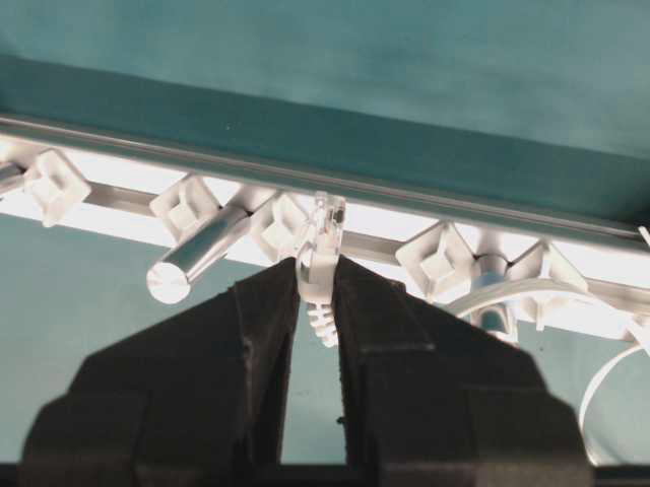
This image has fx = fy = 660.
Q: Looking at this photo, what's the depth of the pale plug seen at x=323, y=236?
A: roughly 155 mm
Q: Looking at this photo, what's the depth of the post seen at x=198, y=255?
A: roughly 179 mm
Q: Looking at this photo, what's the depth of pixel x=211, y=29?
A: roughly 230 mm
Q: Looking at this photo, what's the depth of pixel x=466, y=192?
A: roughly 228 mm
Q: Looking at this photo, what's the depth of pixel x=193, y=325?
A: roughly 98 mm
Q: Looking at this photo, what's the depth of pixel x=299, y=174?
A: roughly 227 mm
